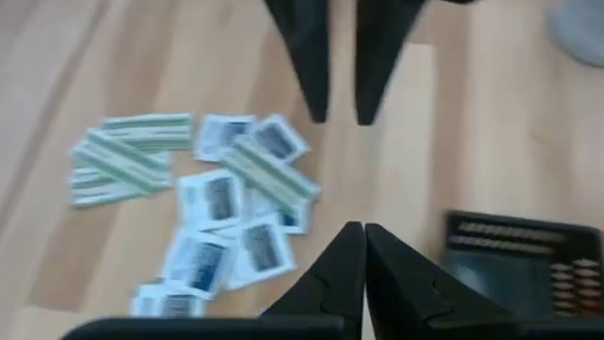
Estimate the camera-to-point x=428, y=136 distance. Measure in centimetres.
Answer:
34.9 centimetres
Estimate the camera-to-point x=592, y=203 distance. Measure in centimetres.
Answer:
31.4 centimetres
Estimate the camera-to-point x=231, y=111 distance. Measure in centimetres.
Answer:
37.2 centimetres
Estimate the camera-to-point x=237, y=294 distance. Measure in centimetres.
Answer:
30.6 centimetres
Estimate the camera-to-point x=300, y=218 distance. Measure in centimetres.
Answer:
32.6 centimetres
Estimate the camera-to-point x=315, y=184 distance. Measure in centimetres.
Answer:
33.7 centimetres
